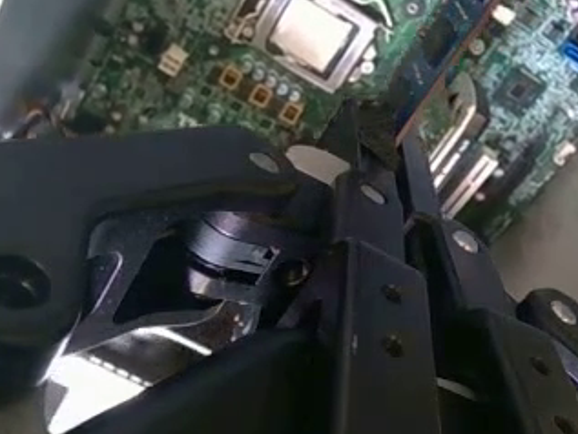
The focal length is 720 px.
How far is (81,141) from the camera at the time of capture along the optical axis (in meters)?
0.094

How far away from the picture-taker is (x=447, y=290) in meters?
0.110

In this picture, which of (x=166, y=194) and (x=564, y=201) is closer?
(x=166, y=194)

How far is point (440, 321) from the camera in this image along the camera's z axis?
0.107 metres

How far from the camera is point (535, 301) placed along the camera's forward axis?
111mm

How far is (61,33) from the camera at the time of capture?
328 millimetres

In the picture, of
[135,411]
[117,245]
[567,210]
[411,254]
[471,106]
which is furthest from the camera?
[567,210]

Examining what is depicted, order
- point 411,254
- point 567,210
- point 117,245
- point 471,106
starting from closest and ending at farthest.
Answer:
1. point 117,245
2. point 411,254
3. point 471,106
4. point 567,210

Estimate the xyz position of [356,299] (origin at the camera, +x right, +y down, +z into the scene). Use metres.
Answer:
(0.008, 0.010, 0.087)

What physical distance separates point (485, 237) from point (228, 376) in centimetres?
36.2

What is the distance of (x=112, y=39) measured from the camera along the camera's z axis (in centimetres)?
38.8

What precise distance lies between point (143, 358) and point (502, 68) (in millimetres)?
225

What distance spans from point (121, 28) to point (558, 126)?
0.785ft

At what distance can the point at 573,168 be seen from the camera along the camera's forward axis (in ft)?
1.244

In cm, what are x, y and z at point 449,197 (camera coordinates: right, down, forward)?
(8.9, -1.1, 39.2)

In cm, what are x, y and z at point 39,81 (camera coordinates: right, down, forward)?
(-11.3, -6.2, 33.6)

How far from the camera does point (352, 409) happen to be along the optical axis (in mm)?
71

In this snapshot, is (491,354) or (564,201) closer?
(491,354)

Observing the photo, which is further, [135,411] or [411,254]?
[411,254]

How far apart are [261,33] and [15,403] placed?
12.52 inches

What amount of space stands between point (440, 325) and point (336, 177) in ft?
0.108

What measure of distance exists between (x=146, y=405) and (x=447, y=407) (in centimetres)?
3.7

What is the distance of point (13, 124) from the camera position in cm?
33.6
